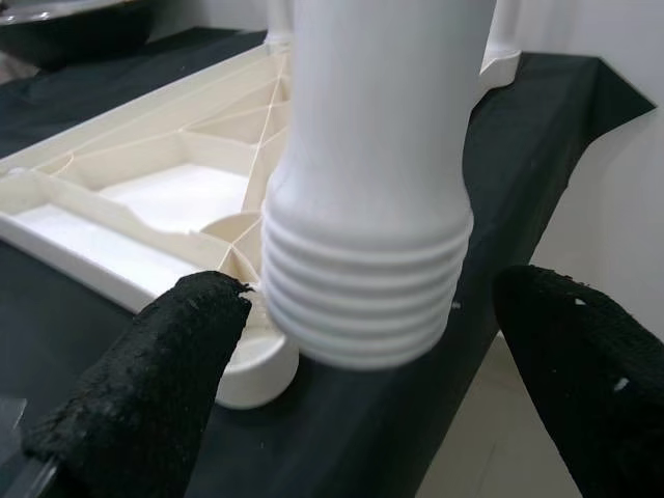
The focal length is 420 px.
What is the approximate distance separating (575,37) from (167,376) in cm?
70.3

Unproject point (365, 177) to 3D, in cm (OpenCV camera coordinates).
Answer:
(0.5, -1.3, 7.5)

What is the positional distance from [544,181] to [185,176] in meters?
0.325

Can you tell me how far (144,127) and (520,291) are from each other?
42.6 centimetres

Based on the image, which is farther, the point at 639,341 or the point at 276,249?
the point at 276,249

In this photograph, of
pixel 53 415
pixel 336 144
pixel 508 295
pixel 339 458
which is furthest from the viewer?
pixel 339 458

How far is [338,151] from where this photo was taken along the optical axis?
0.246 ft

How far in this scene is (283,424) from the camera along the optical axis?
20.4 cm

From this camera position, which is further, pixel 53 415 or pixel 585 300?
pixel 585 300

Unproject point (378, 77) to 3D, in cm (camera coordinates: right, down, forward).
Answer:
(0.7, -2.8, 6.8)

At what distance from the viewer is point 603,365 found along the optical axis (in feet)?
0.214

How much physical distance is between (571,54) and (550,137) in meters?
0.283

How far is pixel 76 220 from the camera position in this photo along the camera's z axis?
1.018ft

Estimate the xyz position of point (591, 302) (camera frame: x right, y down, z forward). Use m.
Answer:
(0.046, 0.009, 0.076)

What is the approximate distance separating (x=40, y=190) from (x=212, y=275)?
331 millimetres

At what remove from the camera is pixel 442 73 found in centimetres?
7.1

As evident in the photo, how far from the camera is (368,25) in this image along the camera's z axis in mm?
65

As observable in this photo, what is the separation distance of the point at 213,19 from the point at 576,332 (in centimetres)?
98.5

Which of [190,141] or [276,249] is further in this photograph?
[190,141]

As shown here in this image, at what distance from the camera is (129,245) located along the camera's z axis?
27.7cm

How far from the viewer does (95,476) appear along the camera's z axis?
52 millimetres

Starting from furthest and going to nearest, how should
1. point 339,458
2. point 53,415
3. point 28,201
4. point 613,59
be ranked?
1. point 613,59
2. point 28,201
3. point 339,458
4. point 53,415

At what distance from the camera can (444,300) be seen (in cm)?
9.5
